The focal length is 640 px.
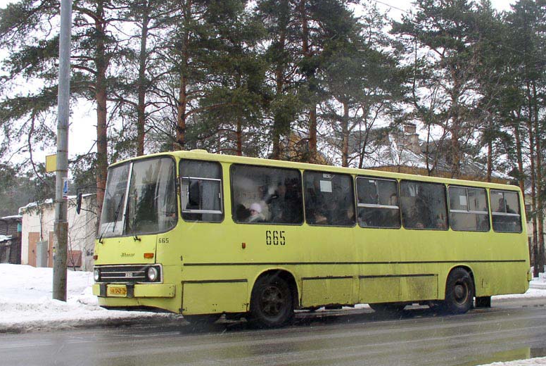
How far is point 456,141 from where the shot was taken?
1094 inches

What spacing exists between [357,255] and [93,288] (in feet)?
17.6

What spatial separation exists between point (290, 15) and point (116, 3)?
8.78m

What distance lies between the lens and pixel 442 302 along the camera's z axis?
15.4 m

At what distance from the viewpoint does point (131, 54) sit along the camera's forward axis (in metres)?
21.5

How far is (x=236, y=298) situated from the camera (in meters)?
11.3

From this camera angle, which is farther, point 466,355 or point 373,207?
point 373,207

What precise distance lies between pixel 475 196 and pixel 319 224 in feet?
18.7

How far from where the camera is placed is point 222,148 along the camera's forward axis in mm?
23997

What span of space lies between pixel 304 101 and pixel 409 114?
7.45 m

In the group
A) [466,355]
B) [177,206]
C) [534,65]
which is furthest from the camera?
[534,65]

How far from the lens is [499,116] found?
3042 centimetres

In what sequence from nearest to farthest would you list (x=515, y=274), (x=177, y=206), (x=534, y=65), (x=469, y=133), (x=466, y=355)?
(x=466, y=355), (x=177, y=206), (x=515, y=274), (x=469, y=133), (x=534, y=65)

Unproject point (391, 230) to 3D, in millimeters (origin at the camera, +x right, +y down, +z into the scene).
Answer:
(2639, 1058, 14185)

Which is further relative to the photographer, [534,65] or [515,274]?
[534,65]

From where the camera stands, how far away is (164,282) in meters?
10.5

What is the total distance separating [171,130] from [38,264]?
21571mm

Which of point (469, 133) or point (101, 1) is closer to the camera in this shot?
point (101, 1)

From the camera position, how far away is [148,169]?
11.2 meters

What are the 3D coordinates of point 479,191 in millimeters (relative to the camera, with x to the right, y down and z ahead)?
(5378, 211, 16594)

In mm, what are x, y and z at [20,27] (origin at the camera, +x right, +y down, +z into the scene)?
(-8102, -4968, 20560)

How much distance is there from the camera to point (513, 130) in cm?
3687

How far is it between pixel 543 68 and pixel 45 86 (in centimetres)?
2629
